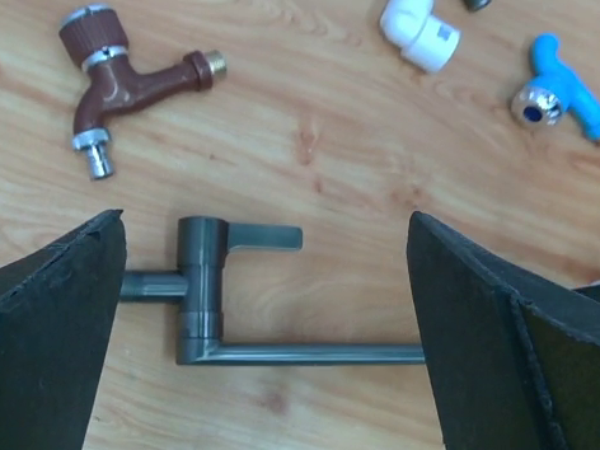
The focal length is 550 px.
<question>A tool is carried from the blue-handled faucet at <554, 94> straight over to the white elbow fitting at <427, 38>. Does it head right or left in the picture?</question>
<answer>Left.</answer>
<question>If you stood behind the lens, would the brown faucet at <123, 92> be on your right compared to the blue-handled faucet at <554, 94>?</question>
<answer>No.</answer>
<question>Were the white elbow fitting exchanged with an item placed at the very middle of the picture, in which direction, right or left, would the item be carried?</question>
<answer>Right.</answer>
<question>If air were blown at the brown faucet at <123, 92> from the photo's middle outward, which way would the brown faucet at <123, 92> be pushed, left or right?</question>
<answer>Left.</answer>
